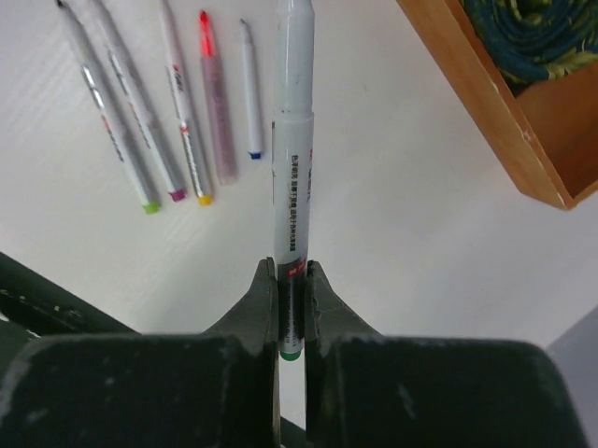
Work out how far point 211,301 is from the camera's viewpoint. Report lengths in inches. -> It's roughly 11.3 in from the lens.
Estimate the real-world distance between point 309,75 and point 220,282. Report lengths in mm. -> Around 226 mm.
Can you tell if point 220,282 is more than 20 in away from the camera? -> No.
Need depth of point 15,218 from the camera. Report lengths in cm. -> Maybe 24.8 cm.
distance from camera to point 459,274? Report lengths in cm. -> I'd say 30.4 cm.
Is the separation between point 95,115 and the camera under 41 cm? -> Yes.
